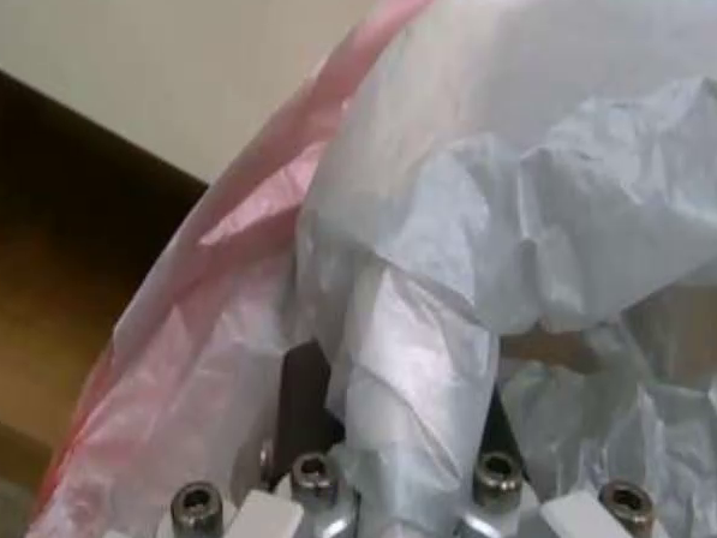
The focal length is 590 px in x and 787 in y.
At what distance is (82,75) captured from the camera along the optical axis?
285 mm

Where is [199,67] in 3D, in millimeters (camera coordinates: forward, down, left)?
(279, -71, 75)

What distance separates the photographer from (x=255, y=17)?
0.876ft

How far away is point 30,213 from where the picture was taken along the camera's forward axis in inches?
20.82

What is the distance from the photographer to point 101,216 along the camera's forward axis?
57.3cm

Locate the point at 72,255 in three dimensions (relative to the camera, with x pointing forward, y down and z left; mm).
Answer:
(526, -10, 263)

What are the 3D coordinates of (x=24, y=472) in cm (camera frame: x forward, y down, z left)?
(43.6, 11.9, 26.2)

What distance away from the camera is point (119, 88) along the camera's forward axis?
0.939 ft

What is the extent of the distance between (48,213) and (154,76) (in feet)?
1.07

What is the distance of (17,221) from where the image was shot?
1.690 feet

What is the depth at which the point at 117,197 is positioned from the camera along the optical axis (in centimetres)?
60.1

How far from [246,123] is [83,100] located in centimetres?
8.4

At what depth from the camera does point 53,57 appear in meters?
0.28

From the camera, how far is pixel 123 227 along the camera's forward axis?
58.0 cm

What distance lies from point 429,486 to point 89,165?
601 millimetres
